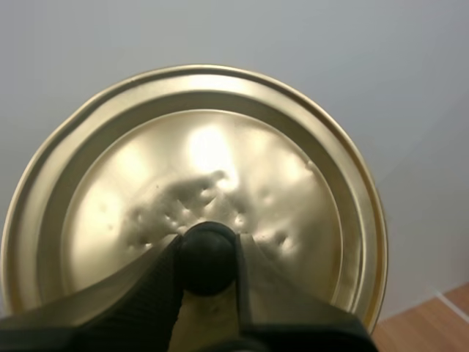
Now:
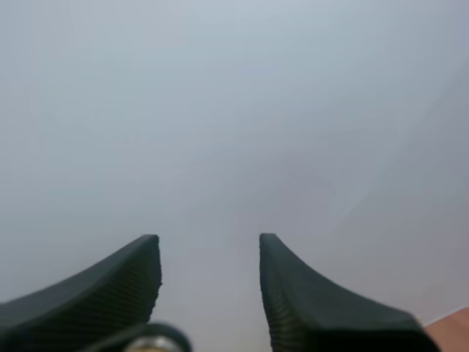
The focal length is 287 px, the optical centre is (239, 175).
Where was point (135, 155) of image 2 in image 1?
hidden
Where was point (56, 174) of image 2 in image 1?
out of view
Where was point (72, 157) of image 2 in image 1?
[1, 140]
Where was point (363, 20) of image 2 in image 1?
out of view
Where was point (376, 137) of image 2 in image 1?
[385, 138]
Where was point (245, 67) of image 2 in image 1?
[248, 37]
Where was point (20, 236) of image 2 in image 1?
out of view
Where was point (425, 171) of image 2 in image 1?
[425, 176]
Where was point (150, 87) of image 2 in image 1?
[117, 52]
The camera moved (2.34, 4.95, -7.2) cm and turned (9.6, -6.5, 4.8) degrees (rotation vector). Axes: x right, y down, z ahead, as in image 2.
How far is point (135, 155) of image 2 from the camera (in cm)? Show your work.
In image 1: hidden, so can't triangulate
Estimated depth ≈ 34.6 cm
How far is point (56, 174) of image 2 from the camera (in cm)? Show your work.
In image 1: out of view, so can't triangulate
Estimated depth ≈ 33.2 cm
